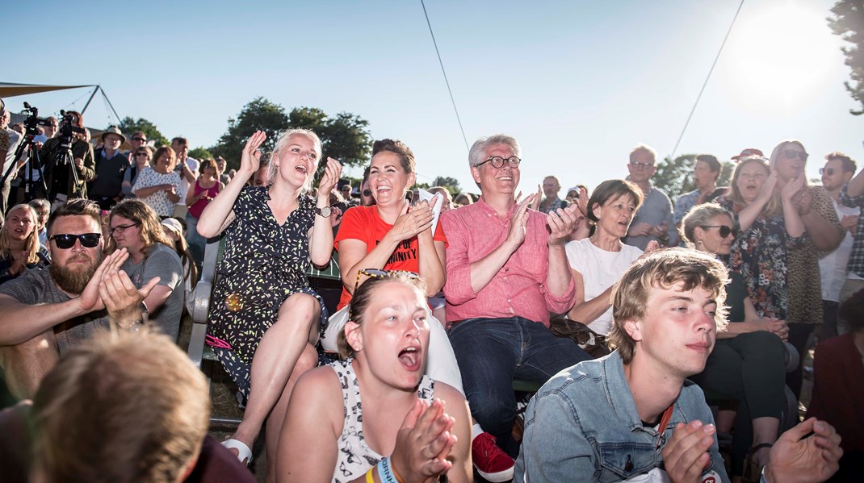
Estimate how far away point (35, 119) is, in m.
5.94
